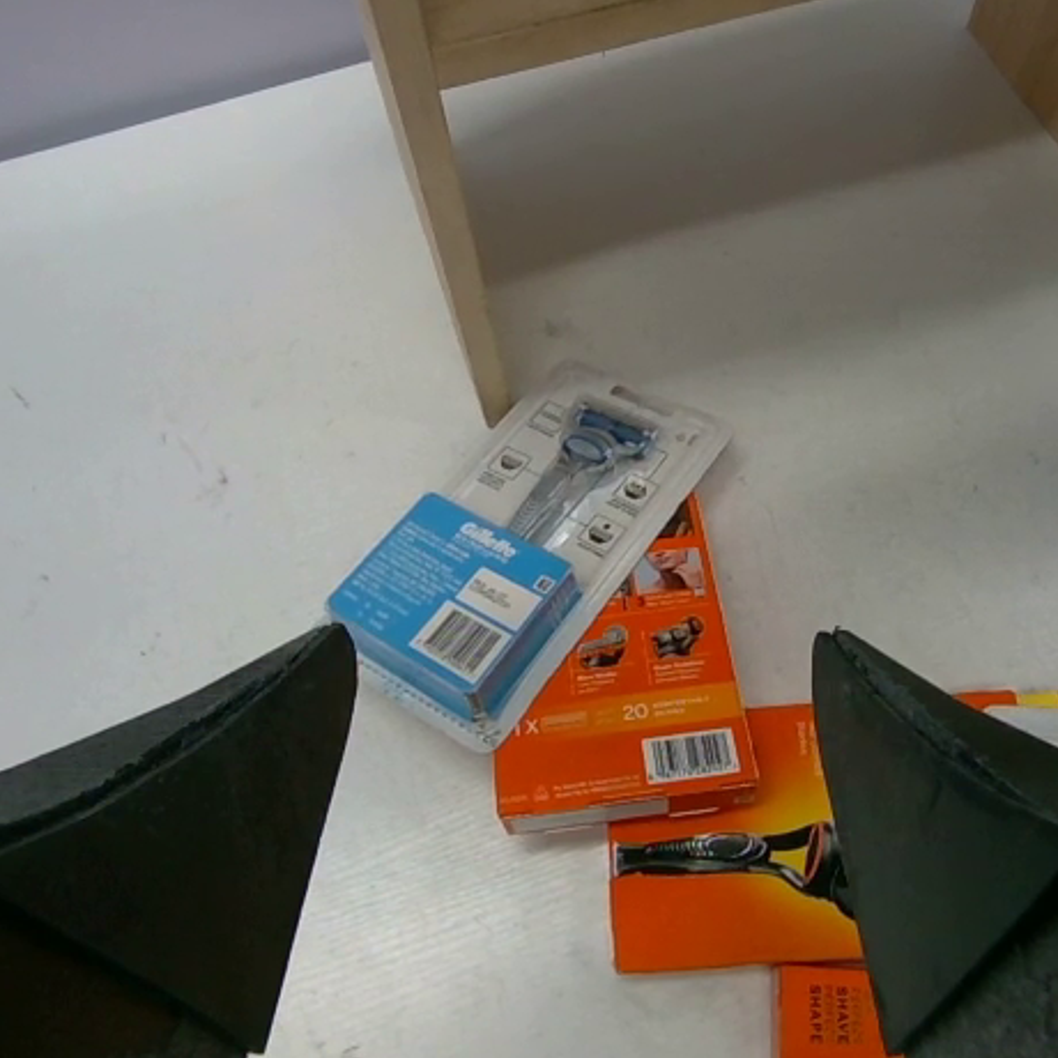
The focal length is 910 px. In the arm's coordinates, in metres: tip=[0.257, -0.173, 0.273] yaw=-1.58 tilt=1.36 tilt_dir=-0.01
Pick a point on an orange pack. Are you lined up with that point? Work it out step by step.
Orange pack: at (829, 1033)
Where the gripper would land if lowered vertically: (615, 851)
Gap right in the image ≈ 0.079 m
Gap up in the image ≈ -0.064 m
Image right, in the arm's axes = (cos(yaw), sin(yaw)) = (cos(-1.58), sin(-1.58)) = (-0.009, -1.000)
Image up, in the arm's axes = (-sin(yaw), cos(yaw)) = (1.000, -0.009)
Move = gap right × image right + gap up × image up = 0.079 × (-0.009, -1.000) + (-0.064) × (1.000, -0.009) = (-0.065, -0.078) m
Target = tip + move = (0.257, -0.173) + (-0.065, -0.078) = (0.192, -0.251) m
Distance to move = √((-0.065)² + (-0.078)²) = 0.102 m
Lined up (within 0.02 m)? 0.102 ≥ 0.02, so no
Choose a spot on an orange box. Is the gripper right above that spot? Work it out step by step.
Orange box: at (633, 730)
Where the gripper would land if lowered vertically: (615, 851)
Gap right in the image ≈ 0.008 m
Gap up in the image ≈ 0.041 m
Image right, in the arm's axes = (cos(yaw), sin(yaw)) = (cos(-1.58), sin(-1.58)) = (-0.009, -1.000)
Image up, in the arm's axes = (-sin(yaw), cos(yaw)) = (1.000, -0.009)
Move = gap right × image right + gap up × image up = 0.008 × (-0.009, -1.000) + 0.041 × (1.000, -0.009) = (0.041, -0.008) m
Target = tip + move = (0.257, -0.173) + (0.041, -0.008) = (0.298, -0.181) m
Distance to move = √(0.041² + (-0.008)²) = 0.042 m
Lined up (within 0.02 m)? 0.042 ≥ 0.02, so no
